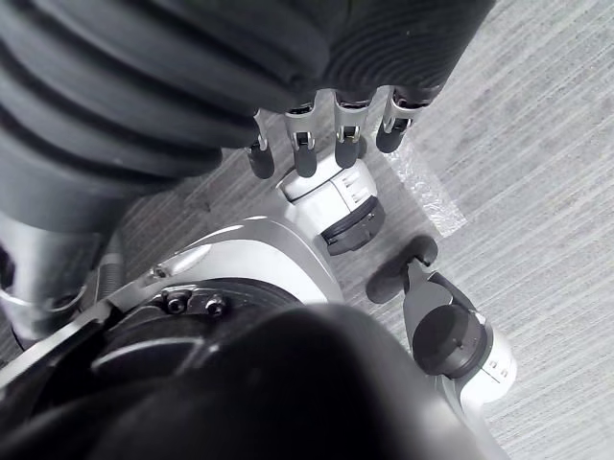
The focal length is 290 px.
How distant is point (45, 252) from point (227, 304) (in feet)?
0.21

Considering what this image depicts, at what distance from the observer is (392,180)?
2.080 feet

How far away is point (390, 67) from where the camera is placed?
0.07 metres

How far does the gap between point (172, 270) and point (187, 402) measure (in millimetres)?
98

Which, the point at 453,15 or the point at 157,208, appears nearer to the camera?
the point at 453,15

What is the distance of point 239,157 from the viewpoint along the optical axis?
653 millimetres

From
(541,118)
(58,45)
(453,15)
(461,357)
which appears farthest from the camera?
(541,118)

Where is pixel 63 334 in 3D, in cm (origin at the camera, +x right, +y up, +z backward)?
(-9.8, -3.9, -12.0)

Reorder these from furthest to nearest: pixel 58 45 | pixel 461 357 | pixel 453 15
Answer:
pixel 461 357, pixel 453 15, pixel 58 45

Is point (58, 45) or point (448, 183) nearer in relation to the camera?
point (58, 45)

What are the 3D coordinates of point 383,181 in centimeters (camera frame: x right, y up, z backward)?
(18.3, 13.1, -63.6)

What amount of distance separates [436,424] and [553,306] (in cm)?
80.8

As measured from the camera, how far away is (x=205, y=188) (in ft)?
2.22

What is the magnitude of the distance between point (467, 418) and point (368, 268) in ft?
1.24

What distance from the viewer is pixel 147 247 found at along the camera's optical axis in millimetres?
729

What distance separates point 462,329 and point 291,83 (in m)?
0.38

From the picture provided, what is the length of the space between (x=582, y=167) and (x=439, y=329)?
1.751ft

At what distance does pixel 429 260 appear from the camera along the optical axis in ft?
2.12

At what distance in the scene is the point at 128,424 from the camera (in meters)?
0.06

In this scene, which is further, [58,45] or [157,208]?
[157,208]

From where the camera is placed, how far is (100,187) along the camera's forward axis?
0.06m

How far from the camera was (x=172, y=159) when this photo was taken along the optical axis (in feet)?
0.21

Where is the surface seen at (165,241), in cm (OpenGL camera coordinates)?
(-33.3, -0.1, -72.0)
